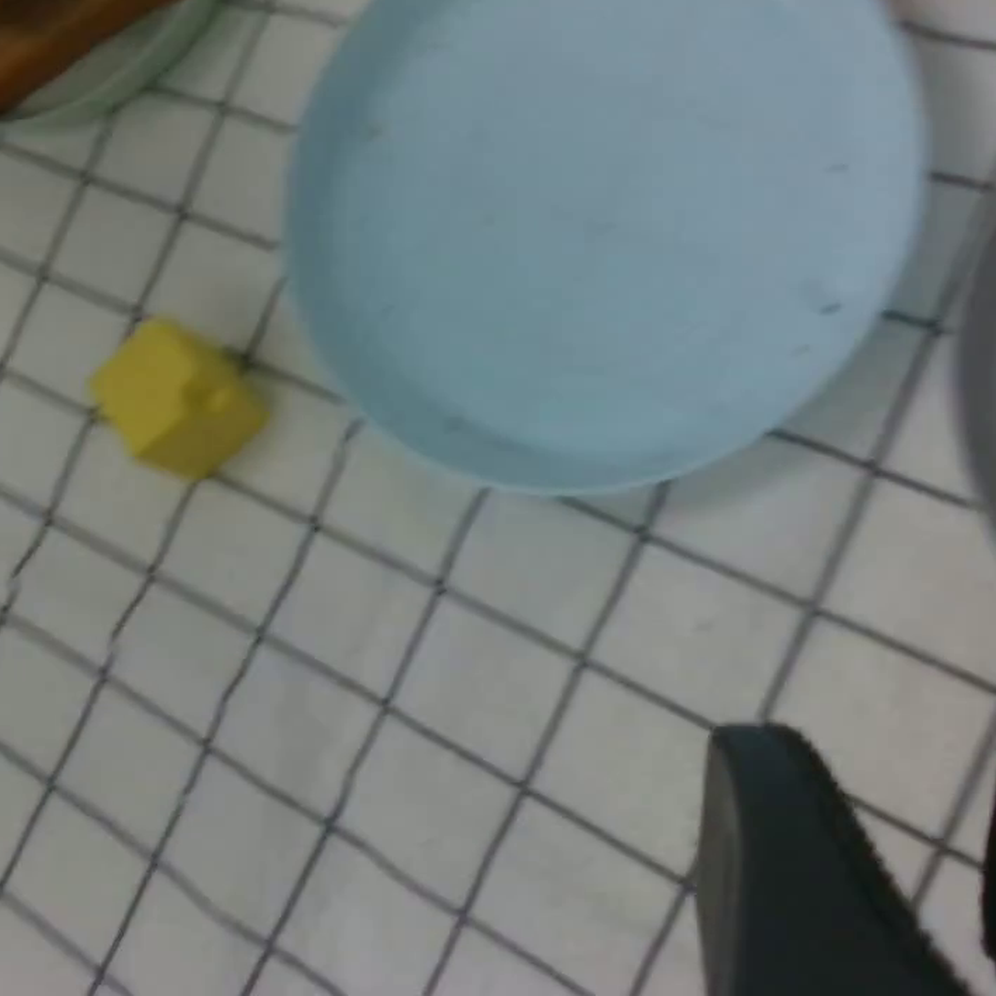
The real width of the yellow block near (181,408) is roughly 5 cm.
